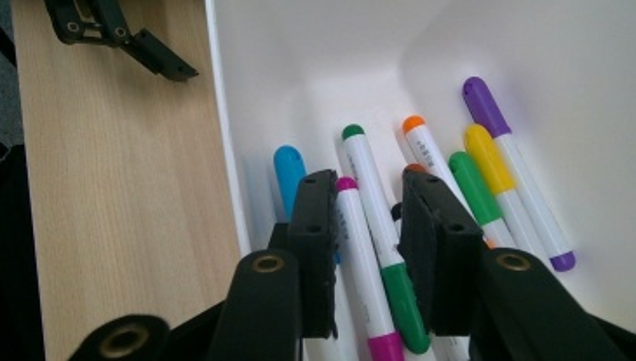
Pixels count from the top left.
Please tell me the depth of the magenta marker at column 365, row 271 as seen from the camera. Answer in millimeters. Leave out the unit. 200
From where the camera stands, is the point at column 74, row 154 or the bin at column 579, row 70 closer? bin at column 579, row 70
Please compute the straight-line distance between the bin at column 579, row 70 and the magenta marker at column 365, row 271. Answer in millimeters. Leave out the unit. 157
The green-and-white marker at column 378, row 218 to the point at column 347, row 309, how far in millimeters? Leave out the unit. 51
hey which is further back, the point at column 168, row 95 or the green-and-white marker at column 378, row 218 point at column 168, row 95
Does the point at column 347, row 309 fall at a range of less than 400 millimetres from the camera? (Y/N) Y
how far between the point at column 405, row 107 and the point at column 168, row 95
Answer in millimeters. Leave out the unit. 157
